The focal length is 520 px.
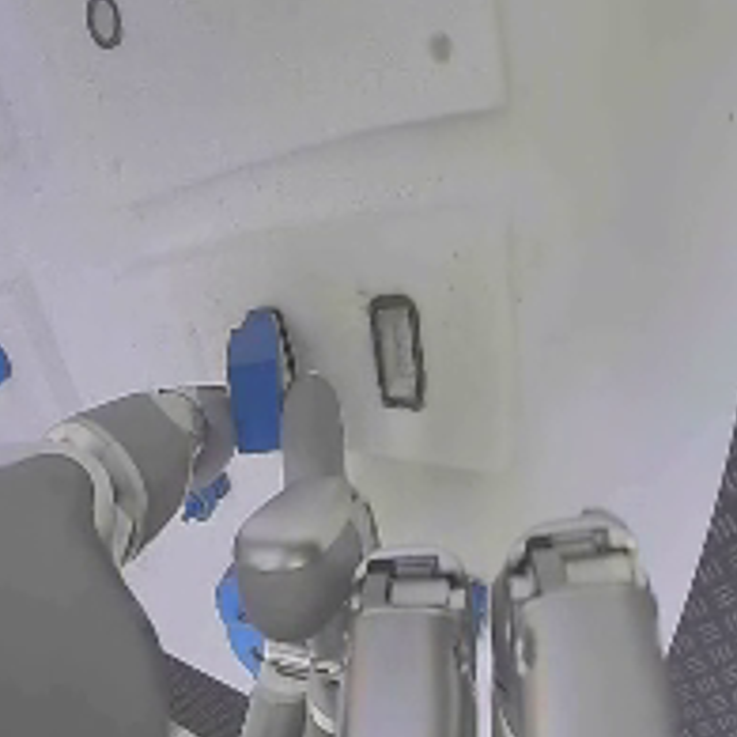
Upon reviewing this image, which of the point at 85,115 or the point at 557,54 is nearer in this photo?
the point at 557,54

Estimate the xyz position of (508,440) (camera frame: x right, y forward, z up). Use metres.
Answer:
(0.033, 0.122, -0.012)

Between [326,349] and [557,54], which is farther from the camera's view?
[326,349]

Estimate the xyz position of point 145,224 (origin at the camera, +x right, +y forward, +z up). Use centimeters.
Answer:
(-6.3, 14.2, 3.7)

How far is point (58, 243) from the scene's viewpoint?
6.34 inches

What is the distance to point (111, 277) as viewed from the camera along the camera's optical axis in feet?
0.52

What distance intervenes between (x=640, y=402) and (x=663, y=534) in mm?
30

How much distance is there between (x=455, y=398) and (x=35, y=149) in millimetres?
146

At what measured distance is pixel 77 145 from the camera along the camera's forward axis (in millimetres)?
137

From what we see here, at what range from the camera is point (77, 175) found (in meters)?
0.14

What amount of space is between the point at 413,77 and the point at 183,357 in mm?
97

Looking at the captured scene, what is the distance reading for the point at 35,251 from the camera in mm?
167

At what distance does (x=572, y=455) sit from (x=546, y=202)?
0.154 ft

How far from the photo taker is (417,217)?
4.41 inches

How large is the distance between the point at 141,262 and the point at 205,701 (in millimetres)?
263

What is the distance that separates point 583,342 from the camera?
0.11 metres

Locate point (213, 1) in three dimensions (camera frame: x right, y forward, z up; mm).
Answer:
(-29, 104, 67)

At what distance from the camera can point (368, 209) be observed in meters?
0.12

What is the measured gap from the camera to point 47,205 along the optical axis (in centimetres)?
15.4

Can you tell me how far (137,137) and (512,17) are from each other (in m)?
0.09

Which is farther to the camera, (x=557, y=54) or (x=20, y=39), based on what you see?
(x=20, y=39)
